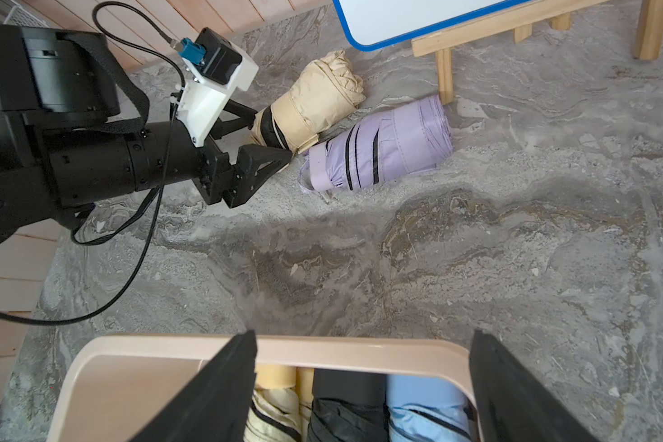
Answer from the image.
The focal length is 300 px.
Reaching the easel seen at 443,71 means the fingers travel 7.8 centimetres right, 4.0 centimetres up and 26.1 centimetres forward.
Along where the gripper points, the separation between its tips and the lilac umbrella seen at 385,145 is 22.6 centimetres.
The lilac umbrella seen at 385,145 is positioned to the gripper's right.
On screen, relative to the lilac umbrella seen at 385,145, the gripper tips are lower.
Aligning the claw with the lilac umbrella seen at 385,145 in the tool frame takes 1.8 centimetres right and 2.2 centimetres down.
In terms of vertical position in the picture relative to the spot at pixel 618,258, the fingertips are further down.
